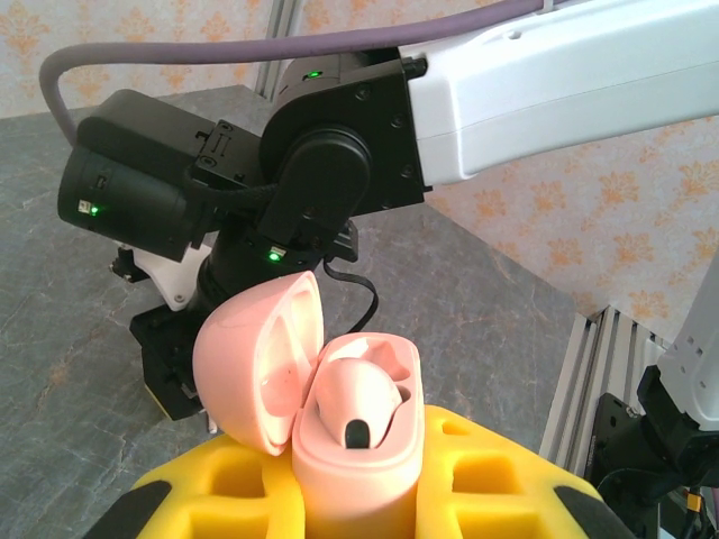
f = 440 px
1. How far away from the viewer does the charging case at (357, 481) sit in cm? Reply in plain English.
It's about 6.1 cm away.
2. In terms of depth, which comes first from the camera: the surface at (444, 122) or the surface at (612, 402)? Reply in plain English.
It looks like the surface at (444, 122) is nearer.
3. Please compute the straight-line distance between the surface at (401, 321) and the charging case at (357, 481). (in cm) Reply in plain English.
Straight line: 45.0 cm.
4. the surface at (79, 209) vs the surface at (644, 36), which is further away
Reply in plain English.
The surface at (79, 209) is more distant.
5. Distance from the surface at (621, 33) to the surface at (79, 209) in cm? Reply in plain English.
~23.3 cm
